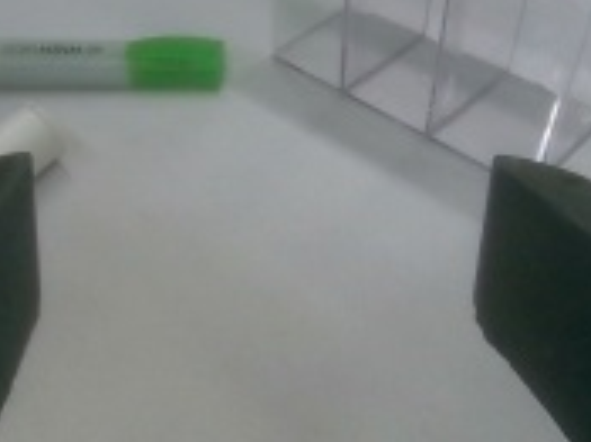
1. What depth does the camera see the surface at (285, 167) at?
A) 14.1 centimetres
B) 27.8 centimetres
B
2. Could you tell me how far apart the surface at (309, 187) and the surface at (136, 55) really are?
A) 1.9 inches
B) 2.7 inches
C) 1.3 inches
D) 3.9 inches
D
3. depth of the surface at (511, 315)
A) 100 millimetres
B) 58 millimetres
A
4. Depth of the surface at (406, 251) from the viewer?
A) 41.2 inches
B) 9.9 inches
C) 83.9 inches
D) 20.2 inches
B
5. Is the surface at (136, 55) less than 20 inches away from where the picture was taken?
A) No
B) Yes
B
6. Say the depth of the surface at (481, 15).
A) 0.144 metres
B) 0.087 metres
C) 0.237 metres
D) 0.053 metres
C
